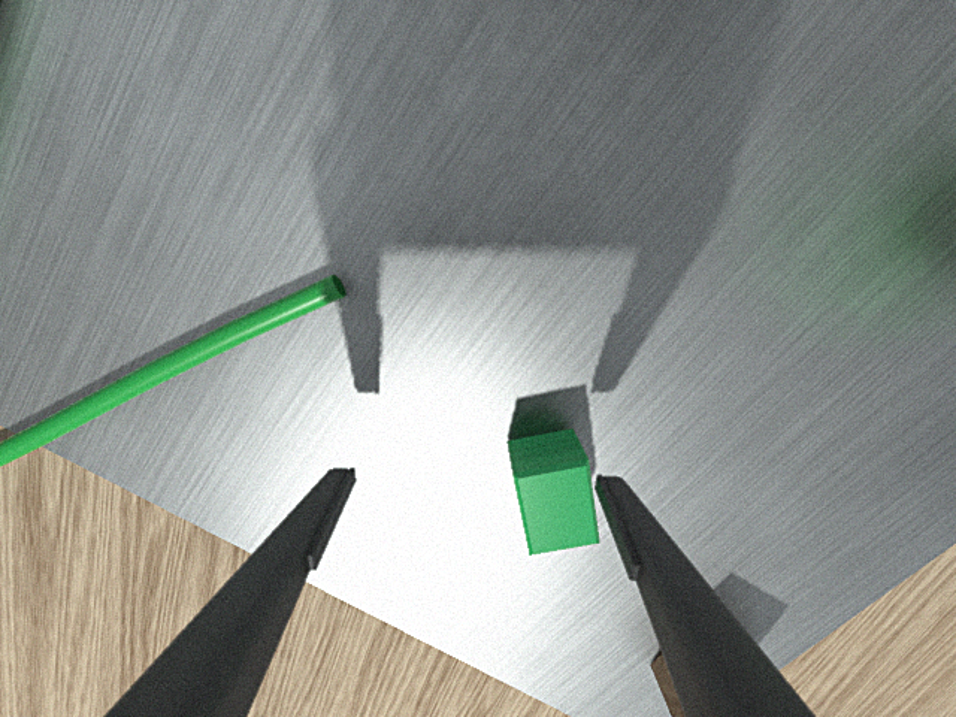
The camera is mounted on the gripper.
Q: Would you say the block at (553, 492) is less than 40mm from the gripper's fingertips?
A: yes
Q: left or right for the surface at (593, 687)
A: right
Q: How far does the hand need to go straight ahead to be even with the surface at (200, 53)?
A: about 26mm
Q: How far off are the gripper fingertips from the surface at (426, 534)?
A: about 46mm
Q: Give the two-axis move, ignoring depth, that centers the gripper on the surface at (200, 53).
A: left 64mm, then up 99mm
